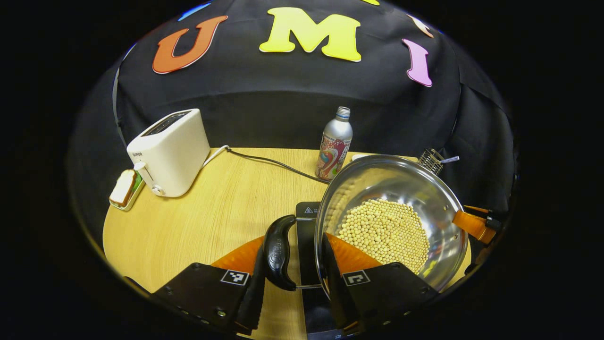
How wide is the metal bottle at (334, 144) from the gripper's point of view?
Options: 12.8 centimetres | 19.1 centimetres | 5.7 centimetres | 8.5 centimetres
5.7 centimetres
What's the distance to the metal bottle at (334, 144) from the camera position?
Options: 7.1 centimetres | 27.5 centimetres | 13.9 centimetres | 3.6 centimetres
27.5 centimetres
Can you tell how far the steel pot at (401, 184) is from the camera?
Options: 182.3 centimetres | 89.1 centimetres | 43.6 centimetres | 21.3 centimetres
21.3 centimetres
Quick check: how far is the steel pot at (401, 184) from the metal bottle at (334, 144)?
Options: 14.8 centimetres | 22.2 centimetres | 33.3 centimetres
14.8 centimetres
